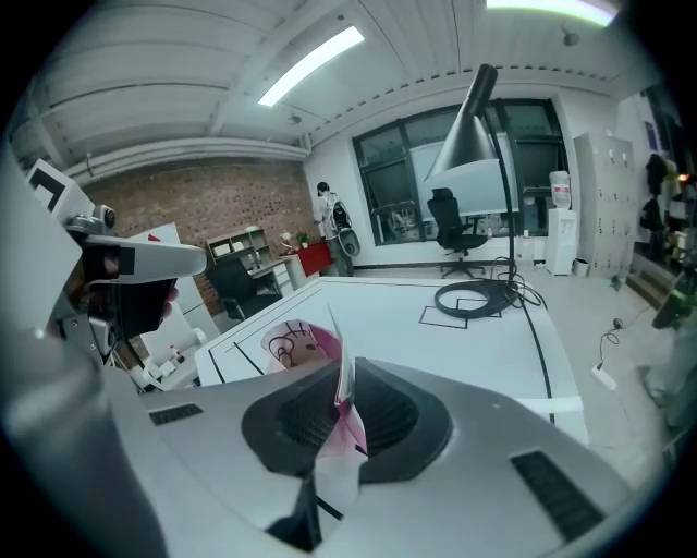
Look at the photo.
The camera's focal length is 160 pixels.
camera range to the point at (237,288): 166.0 centimetres
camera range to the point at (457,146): 22.3 centimetres
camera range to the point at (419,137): 208.2 centimetres
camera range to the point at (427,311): 35.5 centimetres
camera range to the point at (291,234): 287.0 centimetres
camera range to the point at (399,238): 297.5 centimetres
